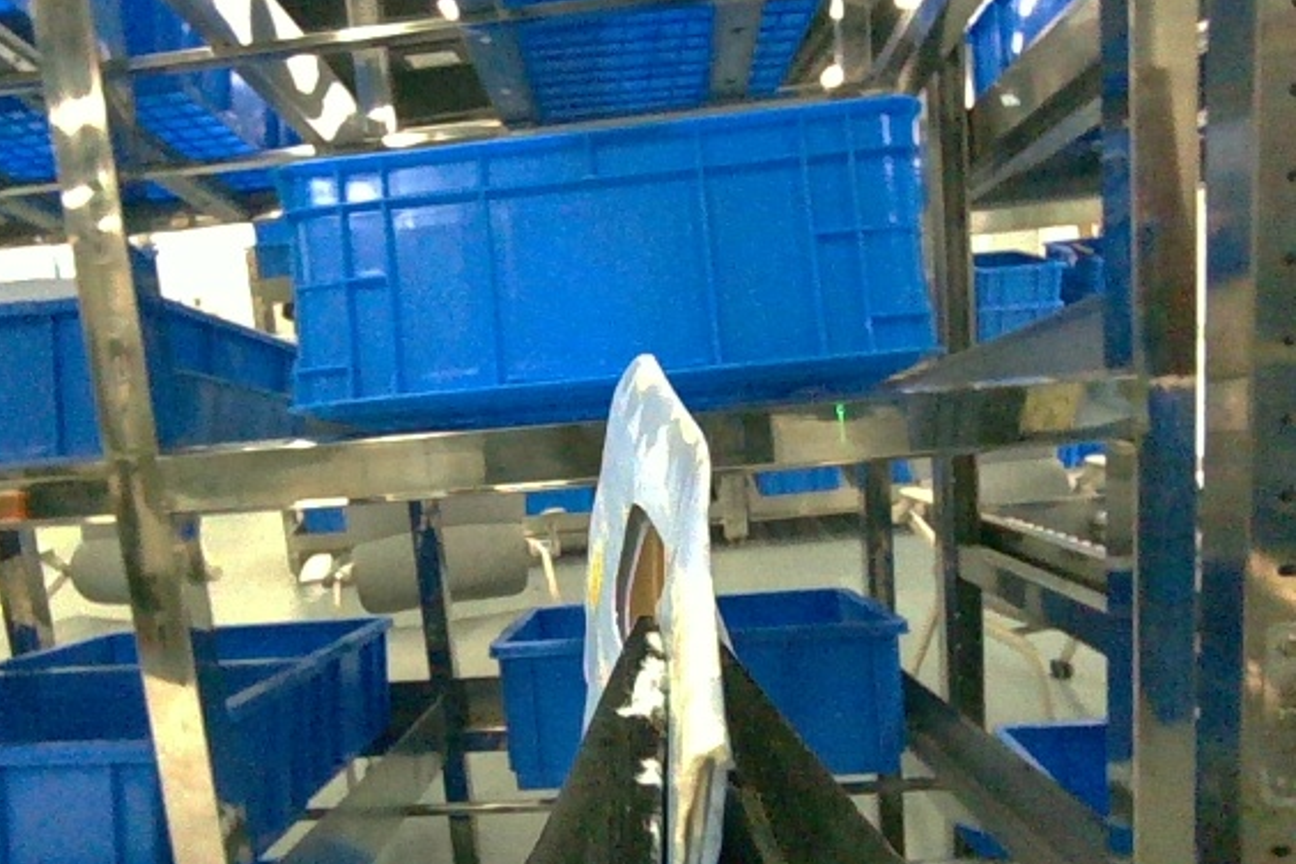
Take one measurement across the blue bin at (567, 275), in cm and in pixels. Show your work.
Actual span ~ 39.4 cm
Opposite edges: (297, 302), (919, 240)
Apparent span = sqrt((919 - 297)**2 + (302 - 240)**2) = 625 px
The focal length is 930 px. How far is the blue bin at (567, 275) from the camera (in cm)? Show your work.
Depth = focal length * actual span / apparent span = 930 * 39.4 / 625 = 58.6 cm
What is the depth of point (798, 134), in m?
0.579
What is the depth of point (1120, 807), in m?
0.626
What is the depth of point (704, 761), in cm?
7.6
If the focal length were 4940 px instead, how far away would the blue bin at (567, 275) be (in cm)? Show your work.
Depth = focal length * actual span / apparent span = 4940 * 39.4 / 625 = 311.4 cm
